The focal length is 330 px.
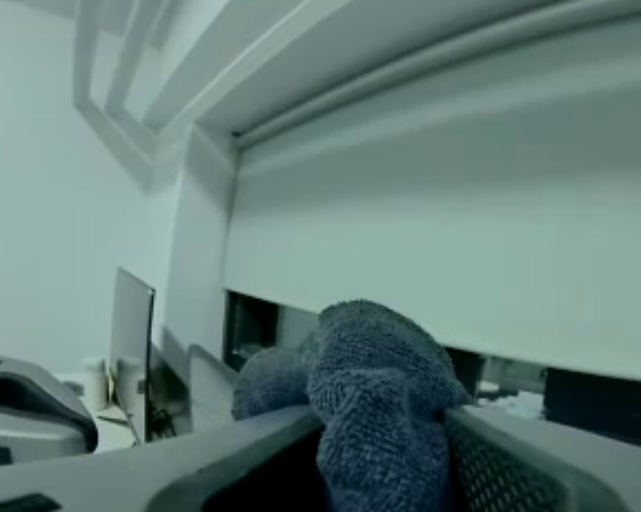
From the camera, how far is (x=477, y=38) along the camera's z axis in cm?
52.1

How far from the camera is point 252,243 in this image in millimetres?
1196

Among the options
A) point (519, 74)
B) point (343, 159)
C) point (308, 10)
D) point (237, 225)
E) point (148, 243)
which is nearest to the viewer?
point (519, 74)

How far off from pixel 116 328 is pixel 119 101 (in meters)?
1.270

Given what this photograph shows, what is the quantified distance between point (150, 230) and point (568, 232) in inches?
68.12

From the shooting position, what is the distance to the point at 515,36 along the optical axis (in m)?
0.475

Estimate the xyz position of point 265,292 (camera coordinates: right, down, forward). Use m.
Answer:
(-0.174, 0.116, 1.084)

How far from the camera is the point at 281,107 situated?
107.5 centimetres

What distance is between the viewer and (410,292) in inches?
25.00

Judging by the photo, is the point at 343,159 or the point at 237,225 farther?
the point at 237,225

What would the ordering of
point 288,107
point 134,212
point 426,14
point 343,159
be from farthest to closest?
point 134,212 > point 288,107 > point 343,159 > point 426,14

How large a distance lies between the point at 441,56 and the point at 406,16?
10.9cm

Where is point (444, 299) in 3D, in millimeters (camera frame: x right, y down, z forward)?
(219, 80, 572)

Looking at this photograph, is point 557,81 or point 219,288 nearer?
point 557,81

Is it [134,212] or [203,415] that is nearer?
[203,415]

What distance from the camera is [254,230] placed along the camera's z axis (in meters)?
1.192

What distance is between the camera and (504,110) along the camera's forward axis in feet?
1.664

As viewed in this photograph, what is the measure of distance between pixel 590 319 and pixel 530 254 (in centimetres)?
13.5

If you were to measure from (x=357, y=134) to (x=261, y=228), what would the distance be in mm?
491

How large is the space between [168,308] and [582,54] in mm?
1427

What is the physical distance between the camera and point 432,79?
64.5 cm

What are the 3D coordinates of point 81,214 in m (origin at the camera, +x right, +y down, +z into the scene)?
(-1.323, -0.213, 1.730)

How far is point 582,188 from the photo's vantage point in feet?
1.297
